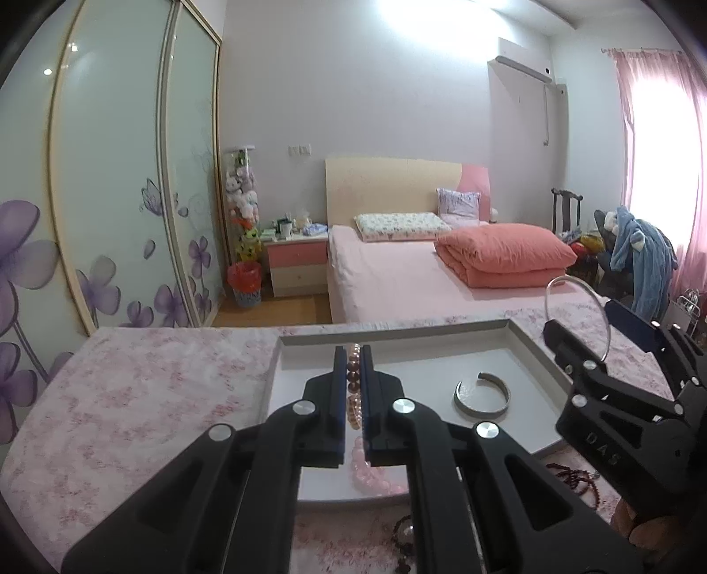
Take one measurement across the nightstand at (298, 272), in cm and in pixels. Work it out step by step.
Physical size ≈ 46.1 cm
Edges: (295, 234), (300, 294)
Apparent size = √((300 - 295)² + (294 - 234)²) = 60 px
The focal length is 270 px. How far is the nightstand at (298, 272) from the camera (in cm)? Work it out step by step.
Depth = focal length · physical size / apparent size = 270 · 46.1 / 60 = 207.4 cm
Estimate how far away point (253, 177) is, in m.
1.871
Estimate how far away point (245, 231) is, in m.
1.963
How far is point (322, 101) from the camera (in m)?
1.788
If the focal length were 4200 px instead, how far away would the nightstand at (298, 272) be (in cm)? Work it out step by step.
Depth = focal length · physical size / apparent size = 4200 · 46.1 / 60 = 3227.0 cm
